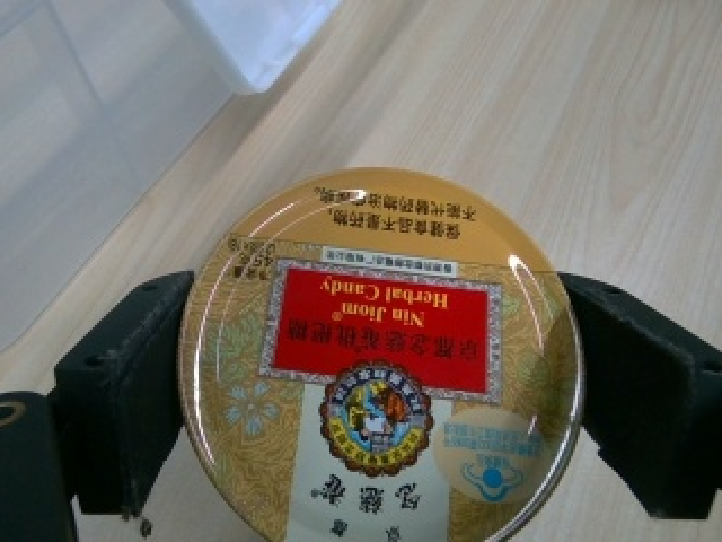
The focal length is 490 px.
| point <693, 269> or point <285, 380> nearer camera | point <285, 380> |
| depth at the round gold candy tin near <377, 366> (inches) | 3.0 |
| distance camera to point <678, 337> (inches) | 2.9 |
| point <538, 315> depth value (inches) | 3.2 |
